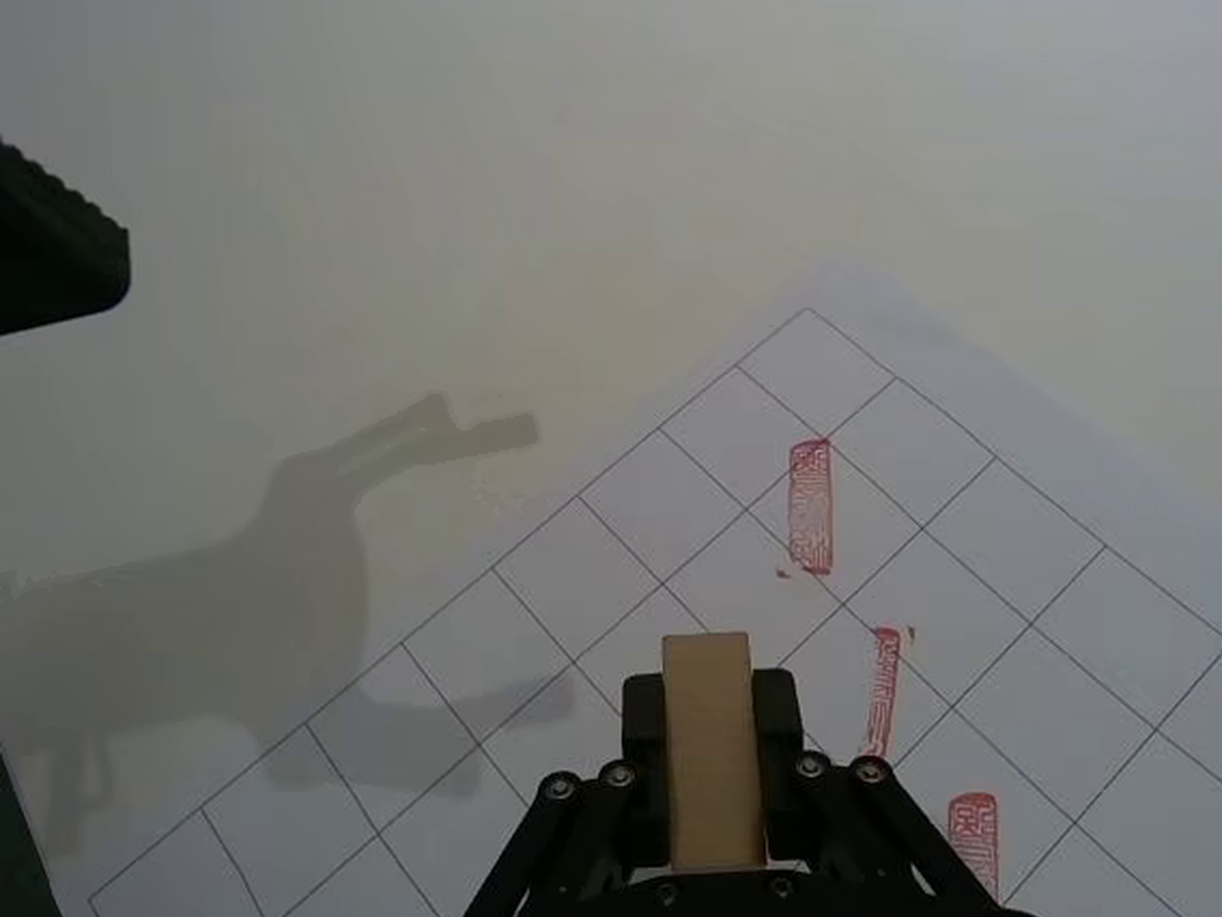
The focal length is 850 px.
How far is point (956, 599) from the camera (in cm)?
23.3
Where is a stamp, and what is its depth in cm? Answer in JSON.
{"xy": [810, 459], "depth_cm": 25.3}
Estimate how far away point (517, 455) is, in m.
0.26
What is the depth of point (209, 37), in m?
0.36
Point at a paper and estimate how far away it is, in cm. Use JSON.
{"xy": [1130, 717], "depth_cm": 21.8}
